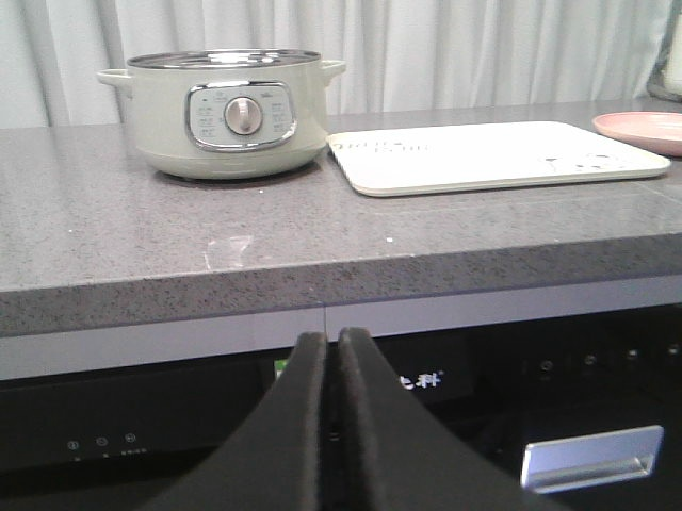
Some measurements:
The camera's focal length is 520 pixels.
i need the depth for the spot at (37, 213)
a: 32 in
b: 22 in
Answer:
b
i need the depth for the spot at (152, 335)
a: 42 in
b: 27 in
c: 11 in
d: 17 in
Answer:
d
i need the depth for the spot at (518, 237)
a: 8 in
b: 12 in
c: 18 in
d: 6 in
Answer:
c
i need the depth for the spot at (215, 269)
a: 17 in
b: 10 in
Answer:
a
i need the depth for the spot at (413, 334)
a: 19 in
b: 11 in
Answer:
a
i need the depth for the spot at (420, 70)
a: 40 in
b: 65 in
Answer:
a
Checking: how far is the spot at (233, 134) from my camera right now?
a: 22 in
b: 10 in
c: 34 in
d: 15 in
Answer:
a
